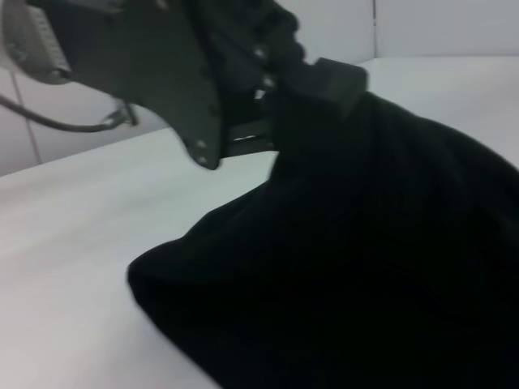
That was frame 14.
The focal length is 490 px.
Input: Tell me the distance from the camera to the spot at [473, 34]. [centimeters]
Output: Around 100.4 cm.
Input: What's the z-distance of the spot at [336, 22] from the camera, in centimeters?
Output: It's 108.4 cm away.
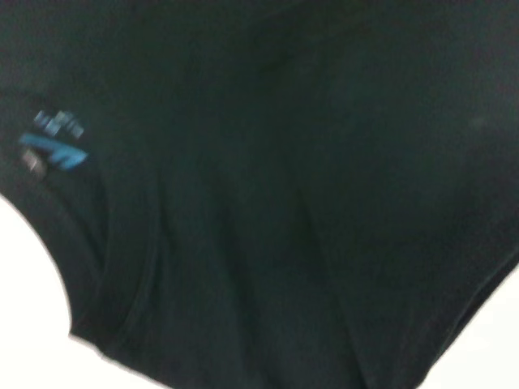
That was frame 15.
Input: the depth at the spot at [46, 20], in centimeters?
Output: Close to 29.4 cm.
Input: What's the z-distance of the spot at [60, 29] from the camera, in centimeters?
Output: The spot at [60, 29] sits about 29.3 cm away.
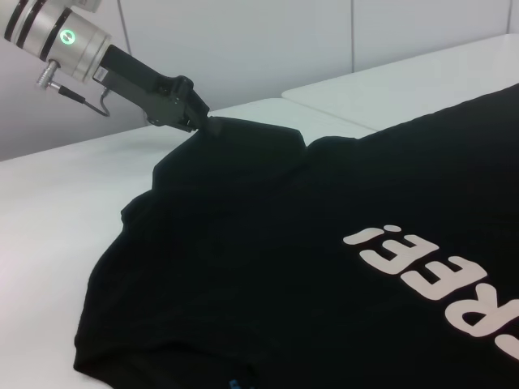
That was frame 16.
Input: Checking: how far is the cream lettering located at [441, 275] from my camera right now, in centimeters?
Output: Approximately 33.7 cm.
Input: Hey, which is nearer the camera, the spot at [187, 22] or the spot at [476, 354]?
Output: The spot at [476, 354], by the look of it.
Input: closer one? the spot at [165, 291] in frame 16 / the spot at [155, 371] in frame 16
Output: That's the spot at [155, 371] in frame 16.
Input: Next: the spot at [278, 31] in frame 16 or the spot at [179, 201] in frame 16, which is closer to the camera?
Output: Closer: the spot at [179, 201] in frame 16
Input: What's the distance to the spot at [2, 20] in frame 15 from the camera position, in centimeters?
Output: The depth is 30.0 cm.
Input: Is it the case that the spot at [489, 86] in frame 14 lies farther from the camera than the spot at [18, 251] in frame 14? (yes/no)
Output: yes
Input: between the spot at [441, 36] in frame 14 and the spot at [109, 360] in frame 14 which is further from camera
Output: The spot at [441, 36] in frame 14 is more distant.
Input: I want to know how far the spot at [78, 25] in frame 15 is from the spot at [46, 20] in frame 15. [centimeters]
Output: It's about 2.1 cm.
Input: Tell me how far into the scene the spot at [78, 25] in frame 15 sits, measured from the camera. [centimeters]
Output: It's 29.1 cm away.
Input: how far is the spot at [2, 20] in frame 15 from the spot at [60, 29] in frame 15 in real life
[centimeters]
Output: Estimated: 3.9 cm.
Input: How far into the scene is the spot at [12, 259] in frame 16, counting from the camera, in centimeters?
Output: I'd say 42.4 cm.
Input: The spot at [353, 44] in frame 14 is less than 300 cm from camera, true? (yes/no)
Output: yes
